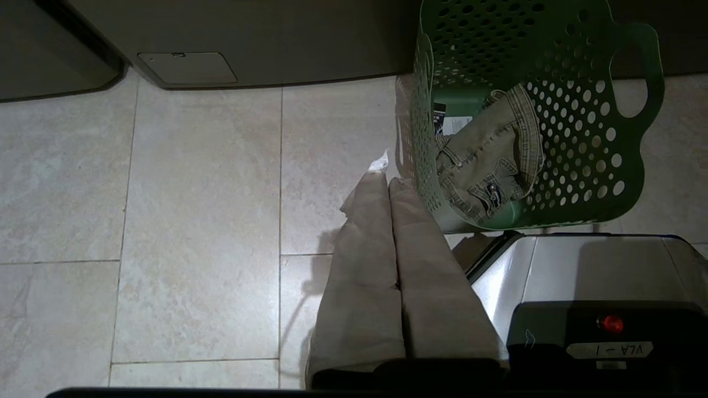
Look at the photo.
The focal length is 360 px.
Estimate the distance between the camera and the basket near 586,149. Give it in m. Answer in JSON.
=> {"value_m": 0.555}
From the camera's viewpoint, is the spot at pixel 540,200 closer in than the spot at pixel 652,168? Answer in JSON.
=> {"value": true}
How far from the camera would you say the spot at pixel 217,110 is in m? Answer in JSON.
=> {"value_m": 0.799}
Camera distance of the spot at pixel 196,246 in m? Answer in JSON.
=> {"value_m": 0.740}
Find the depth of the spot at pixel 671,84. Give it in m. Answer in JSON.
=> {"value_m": 0.811}
